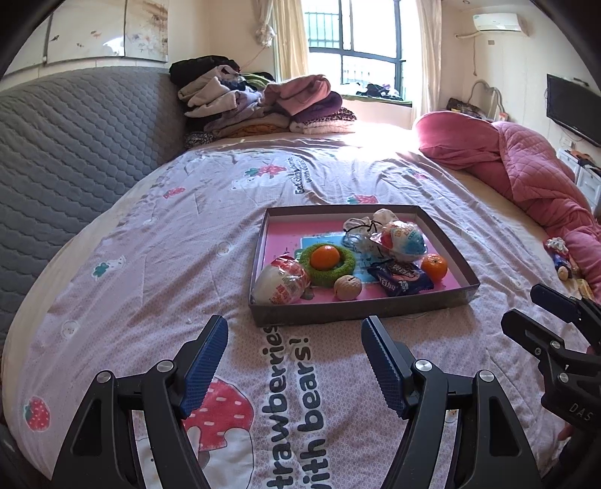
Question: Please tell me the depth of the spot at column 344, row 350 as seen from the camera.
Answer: 8.9 inches

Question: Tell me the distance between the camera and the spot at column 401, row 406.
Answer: 2.4 inches

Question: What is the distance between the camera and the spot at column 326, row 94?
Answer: 39.4 inches

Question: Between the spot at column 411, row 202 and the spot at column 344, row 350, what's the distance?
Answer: 15.8 inches

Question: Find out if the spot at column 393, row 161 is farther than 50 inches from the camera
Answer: no

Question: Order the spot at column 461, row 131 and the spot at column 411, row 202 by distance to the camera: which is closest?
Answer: the spot at column 411, row 202

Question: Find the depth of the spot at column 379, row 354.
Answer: 3.5 inches

